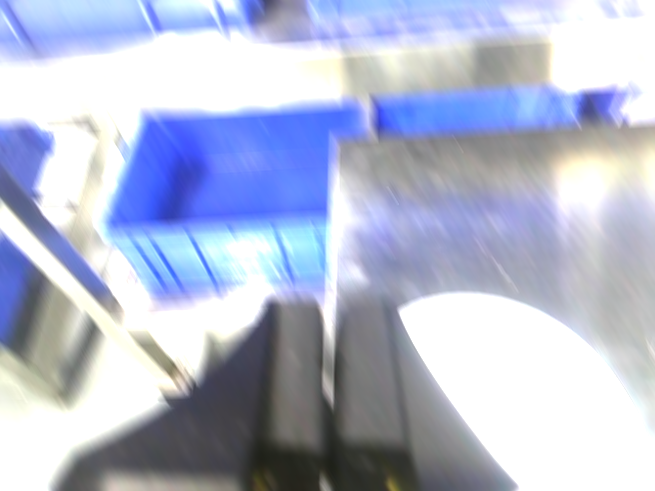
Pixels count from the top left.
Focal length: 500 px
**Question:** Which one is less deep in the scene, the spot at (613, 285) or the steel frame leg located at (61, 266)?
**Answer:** spot at (613, 285)

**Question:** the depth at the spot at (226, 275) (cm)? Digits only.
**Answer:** 90.9

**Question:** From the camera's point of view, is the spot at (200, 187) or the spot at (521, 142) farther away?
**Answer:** spot at (200, 187)

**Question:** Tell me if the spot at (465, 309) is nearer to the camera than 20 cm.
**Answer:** no

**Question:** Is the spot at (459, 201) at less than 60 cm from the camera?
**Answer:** yes

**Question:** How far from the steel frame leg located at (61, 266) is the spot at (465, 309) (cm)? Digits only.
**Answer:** 62.1

